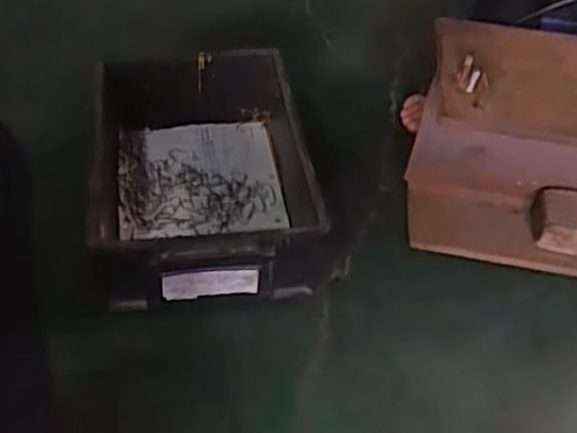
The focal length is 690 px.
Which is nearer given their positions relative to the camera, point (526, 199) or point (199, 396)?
point (199, 396)

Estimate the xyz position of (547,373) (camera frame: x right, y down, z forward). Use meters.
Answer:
(0.269, 0.165, 0.778)

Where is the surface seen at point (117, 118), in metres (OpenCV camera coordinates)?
(-0.241, -0.137, 0.945)

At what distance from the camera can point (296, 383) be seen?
0.728m

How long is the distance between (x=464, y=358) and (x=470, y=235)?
9.21 inches

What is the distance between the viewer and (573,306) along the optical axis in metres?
0.843

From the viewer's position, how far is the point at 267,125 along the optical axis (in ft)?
3.234

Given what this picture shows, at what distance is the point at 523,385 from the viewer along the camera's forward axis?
76.4 cm

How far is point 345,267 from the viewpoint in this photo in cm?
83.7

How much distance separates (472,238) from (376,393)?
12.41 inches

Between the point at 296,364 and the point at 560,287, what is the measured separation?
13.45 inches

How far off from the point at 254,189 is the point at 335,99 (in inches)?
10.20

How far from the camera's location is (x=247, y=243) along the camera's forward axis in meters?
0.702

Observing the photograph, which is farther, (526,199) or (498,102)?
(526,199)

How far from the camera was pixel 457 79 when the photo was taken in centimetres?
77.3

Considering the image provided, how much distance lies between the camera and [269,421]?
0.701 metres

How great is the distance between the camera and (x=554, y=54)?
0.852 m

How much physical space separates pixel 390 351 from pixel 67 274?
1.142 ft

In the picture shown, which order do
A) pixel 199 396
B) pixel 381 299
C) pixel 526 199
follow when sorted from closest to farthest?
pixel 199 396
pixel 381 299
pixel 526 199

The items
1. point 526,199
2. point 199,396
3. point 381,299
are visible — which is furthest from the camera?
point 526,199

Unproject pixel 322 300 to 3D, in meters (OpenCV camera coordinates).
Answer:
(0.036, 0.093, 0.784)

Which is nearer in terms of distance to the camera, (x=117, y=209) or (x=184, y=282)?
(x=184, y=282)

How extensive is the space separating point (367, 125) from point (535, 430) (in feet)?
1.730
